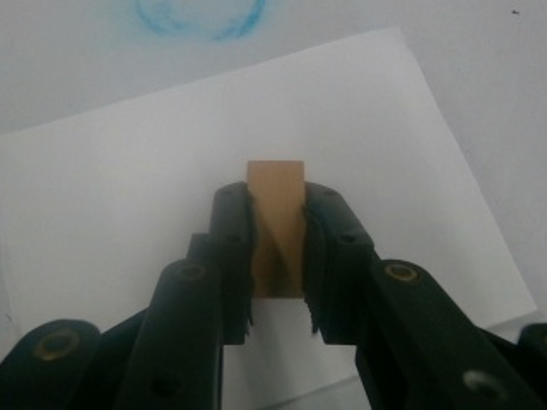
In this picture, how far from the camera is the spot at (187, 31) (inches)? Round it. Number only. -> 5
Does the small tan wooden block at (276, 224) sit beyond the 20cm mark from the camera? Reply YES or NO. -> NO
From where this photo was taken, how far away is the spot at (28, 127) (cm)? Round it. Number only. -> 12
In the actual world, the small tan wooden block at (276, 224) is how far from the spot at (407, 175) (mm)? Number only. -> 53
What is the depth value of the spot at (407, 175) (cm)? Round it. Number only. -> 12
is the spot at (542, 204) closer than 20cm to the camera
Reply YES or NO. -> YES
